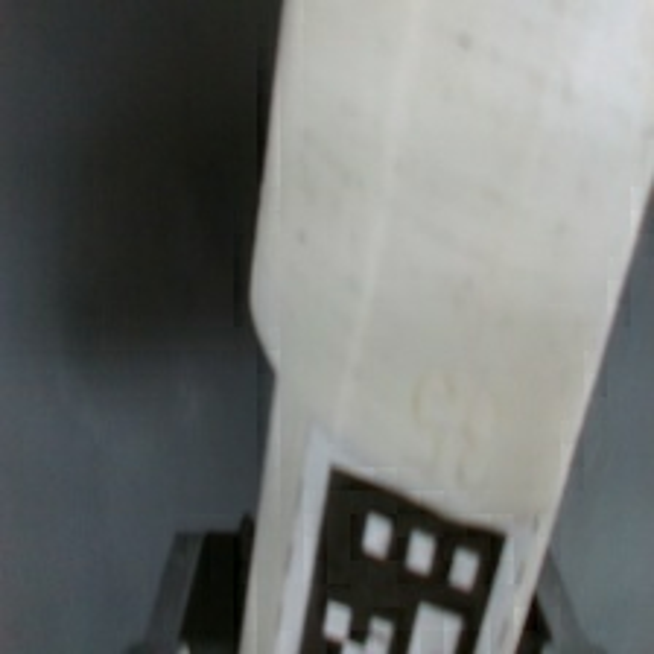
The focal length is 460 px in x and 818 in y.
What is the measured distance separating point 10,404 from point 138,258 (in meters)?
0.038

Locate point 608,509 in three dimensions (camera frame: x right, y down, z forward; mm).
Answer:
(85, 32, 141)

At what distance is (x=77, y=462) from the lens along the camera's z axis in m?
0.117

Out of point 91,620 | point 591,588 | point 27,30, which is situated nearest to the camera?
point 27,30

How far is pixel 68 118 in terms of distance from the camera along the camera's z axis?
0.349 ft

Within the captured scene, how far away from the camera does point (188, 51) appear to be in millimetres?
107

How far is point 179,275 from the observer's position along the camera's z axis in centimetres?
11.4

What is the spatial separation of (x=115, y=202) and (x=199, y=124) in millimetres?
23

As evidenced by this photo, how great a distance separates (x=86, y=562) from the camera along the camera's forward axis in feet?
0.399

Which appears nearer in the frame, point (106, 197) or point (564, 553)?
point (106, 197)

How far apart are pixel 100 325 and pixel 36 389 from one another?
0.061 ft

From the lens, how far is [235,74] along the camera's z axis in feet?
0.356

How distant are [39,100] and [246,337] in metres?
0.056

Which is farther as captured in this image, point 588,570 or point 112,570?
point 588,570

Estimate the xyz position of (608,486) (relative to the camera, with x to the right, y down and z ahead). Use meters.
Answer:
(0.084, 0.028, 0.140)

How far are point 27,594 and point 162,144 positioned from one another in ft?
0.250

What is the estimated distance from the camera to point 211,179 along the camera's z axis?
0.366ft

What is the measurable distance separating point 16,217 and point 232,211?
50mm

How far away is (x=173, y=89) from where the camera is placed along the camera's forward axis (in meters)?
0.108

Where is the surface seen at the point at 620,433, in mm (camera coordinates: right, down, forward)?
(86, 19, 138)

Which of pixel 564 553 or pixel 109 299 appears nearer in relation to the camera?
pixel 109 299

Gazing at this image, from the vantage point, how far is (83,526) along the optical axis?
0.394 ft

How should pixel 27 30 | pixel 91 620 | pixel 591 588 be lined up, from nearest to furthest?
pixel 27 30 → pixel 91 620 → pixel 591 588
